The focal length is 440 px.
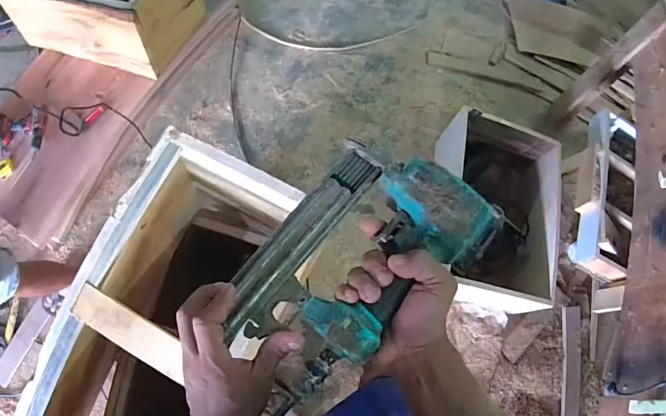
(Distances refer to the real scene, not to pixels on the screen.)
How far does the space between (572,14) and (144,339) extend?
224.3 cm

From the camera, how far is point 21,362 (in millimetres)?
1115

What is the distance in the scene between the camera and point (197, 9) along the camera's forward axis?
1.419m

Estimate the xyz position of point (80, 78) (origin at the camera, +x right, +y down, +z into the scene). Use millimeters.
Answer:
(-928, -521, 1378)

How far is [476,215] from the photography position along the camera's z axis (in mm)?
382

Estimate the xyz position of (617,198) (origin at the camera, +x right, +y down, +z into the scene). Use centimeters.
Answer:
(80.0, -5.7, 103.7)

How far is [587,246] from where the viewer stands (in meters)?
1.013

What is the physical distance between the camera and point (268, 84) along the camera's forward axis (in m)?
1.578

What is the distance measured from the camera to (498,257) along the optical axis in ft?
4.909

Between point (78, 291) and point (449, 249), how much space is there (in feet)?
1.957

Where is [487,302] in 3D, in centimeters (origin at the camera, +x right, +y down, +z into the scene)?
(50.3, 29.2, 131.5)

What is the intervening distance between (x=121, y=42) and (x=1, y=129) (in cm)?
56.3

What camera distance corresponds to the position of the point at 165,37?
1335 mm

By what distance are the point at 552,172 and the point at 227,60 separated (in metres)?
1.267

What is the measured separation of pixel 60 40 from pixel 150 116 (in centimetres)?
49.4

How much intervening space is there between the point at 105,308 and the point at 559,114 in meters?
1.780

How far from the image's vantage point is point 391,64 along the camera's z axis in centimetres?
168.5

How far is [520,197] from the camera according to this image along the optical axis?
148.1cm
